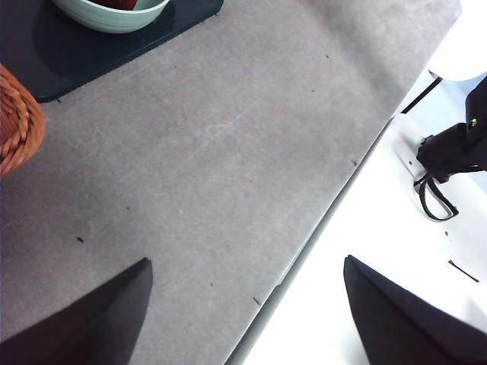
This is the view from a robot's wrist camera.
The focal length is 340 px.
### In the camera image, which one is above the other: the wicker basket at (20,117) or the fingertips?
the wicker basket at (20,117)

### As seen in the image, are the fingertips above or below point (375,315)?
above

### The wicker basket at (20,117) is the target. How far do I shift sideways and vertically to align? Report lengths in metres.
left by 0.15 meters, up by 0.03 meters

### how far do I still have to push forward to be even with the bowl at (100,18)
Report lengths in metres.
0.22 meters

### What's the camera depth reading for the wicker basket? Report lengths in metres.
0.22 meters

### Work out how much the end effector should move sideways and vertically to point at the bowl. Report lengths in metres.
left by 0.13 meters, up by 0.10 meters

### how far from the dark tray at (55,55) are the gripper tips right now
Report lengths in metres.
0.29 meters

